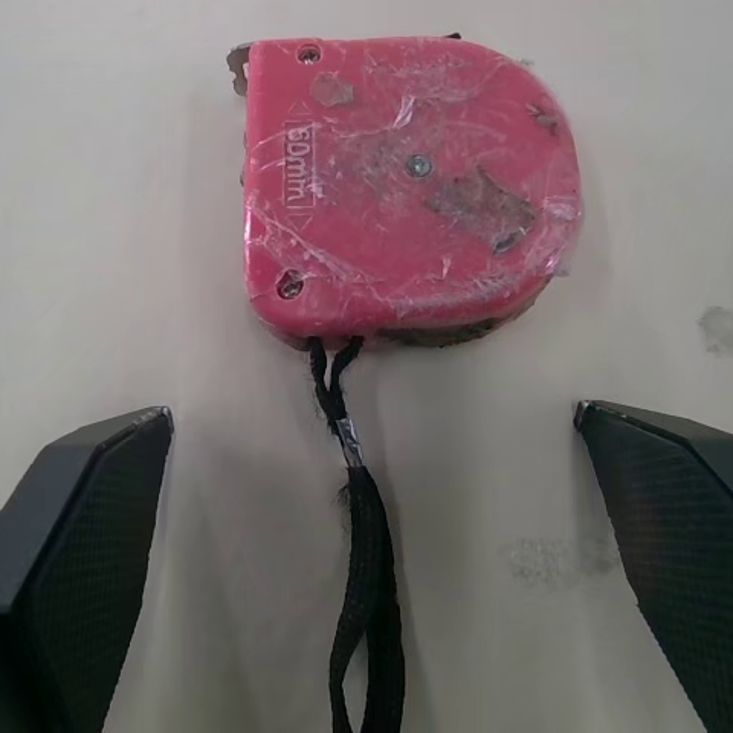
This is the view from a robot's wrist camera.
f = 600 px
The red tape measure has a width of 58 mm.
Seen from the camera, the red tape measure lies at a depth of 103 mm.
